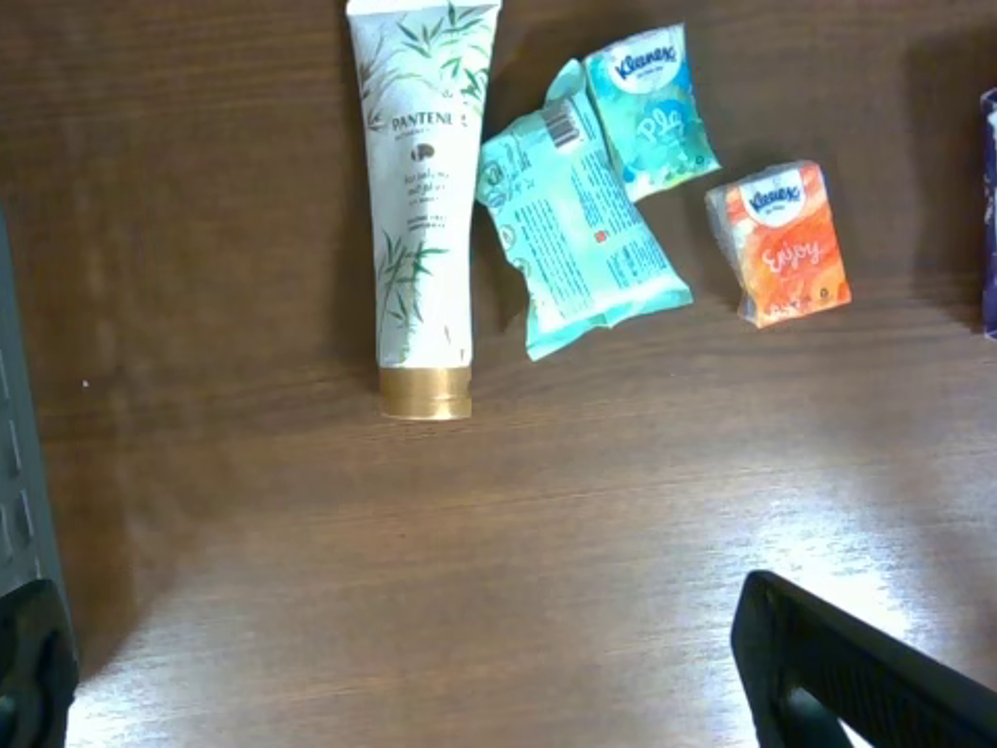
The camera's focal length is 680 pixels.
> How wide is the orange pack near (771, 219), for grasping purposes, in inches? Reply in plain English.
A grasp on the orange pack near (771, 219) requires a jaw opening of about 2.1 inches.
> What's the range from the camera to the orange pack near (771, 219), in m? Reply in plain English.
The z-distance from the camera to the orange pack near (771, 219) is 0.336 meters.
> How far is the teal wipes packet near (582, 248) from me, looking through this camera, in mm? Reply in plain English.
The camera sees the teal wipes packet near (582, 248) at a depth of 327 millimeters.
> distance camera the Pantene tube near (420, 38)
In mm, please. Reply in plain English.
In camera coordinates, the Pantene tube near (420, 38) has a depth of 327 millimeters.
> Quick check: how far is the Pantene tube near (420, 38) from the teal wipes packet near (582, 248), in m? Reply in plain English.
The 3D distance between the Pantene tube near (420, 38) and the teal wipes packet near (582, 248) comes to 0.129 meters.
